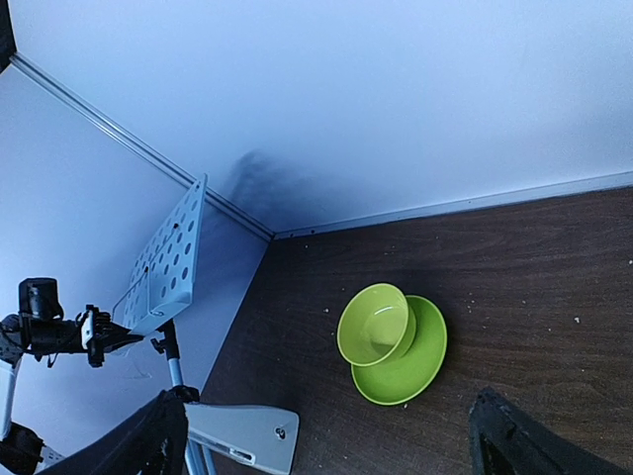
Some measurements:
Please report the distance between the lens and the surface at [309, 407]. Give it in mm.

487

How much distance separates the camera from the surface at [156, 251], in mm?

621

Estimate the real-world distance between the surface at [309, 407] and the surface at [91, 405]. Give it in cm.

60.7

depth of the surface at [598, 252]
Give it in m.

0.281

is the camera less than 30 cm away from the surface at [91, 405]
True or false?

false

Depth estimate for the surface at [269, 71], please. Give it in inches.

16.9

